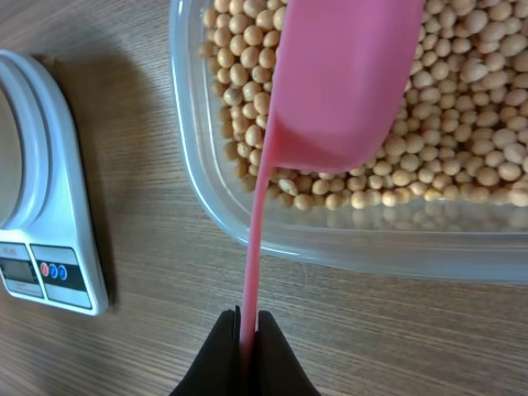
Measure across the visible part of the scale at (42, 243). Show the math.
Actual span ≈ 21.4 cm
Edges: (6, 51), (55, 306)
Span in pixels = √((55 - 6)² + (306 - 51)²) = 260 px
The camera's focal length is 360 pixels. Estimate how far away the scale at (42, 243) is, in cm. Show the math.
Depth = focal length × actual span / span in pixels = 360 × 21.4 / 260 = 29.6 cm
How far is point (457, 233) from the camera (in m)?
0.10
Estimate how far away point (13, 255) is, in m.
0.33
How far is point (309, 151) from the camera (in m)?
0.11
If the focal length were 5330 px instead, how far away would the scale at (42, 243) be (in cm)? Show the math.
Depth = focal length × actual span / span in pixels = 5330 × 21.4 / 260 = 438.7 cm
